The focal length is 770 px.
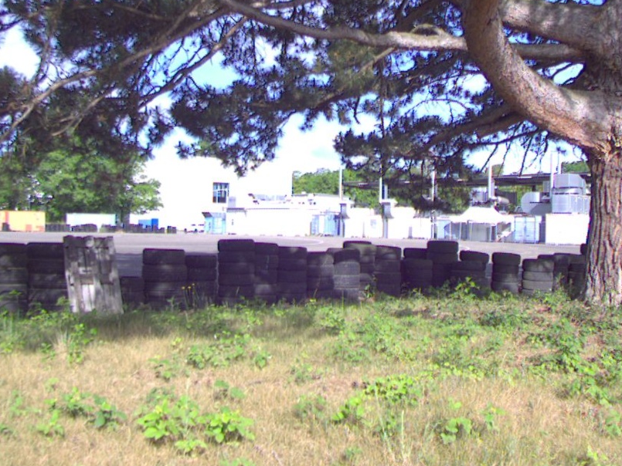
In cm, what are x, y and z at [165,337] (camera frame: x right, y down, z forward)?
(-139, 96, 728)

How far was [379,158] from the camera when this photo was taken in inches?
621

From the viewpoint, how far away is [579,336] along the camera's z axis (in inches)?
323

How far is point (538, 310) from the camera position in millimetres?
10113

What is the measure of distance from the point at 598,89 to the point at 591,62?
1.67 ft

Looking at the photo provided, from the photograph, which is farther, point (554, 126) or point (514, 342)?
point (554, 126)

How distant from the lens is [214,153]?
13.1 m

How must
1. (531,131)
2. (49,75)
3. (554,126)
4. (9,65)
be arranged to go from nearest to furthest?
1. (49,75)
2. (9,65)
3. (554,126)
4. (531,131)

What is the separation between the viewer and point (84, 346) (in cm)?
686

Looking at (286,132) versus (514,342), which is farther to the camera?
(286,132)

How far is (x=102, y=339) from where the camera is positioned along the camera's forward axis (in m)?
6.94

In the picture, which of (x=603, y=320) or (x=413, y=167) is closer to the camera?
(x=603, y=320)

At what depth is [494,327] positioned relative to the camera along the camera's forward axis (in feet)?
29.1

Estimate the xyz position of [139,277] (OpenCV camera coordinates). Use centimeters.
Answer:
(-260, 65, 1155)

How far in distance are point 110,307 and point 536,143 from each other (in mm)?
7048

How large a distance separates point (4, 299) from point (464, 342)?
5.73m

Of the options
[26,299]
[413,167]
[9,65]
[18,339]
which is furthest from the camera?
[413,167]

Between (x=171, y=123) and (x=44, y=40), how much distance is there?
135 inches

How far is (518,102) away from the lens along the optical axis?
891 cm

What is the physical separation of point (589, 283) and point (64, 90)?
22.6 feet

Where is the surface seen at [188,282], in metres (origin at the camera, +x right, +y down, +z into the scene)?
(-1.97, 0.78, 12.29)

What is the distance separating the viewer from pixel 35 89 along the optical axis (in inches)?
305

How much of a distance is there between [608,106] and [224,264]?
6.28m
